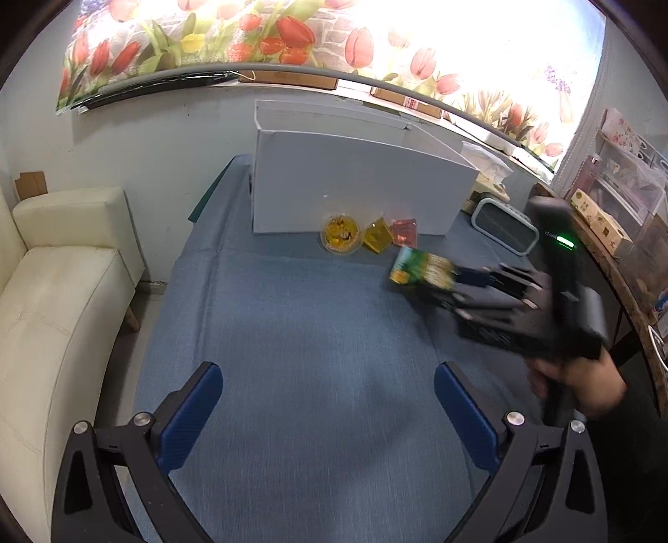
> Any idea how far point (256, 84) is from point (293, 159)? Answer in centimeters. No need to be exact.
Measured in 3D, the distance from point (256, 84) to point (293, 159) is 40 centimeters.
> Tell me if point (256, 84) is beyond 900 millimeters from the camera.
No
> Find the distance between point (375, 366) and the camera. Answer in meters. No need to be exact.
Measured from the camera, point (375, 366) is 0.20 meters away.
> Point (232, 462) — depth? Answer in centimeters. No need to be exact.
Along the camera's viewing axis, point (232, 462) is 12 centimeters out.
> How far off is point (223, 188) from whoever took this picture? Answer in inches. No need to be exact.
Looking through the camera, point (223, 188) is about 14 inches away.
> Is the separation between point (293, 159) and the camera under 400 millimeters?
Yes
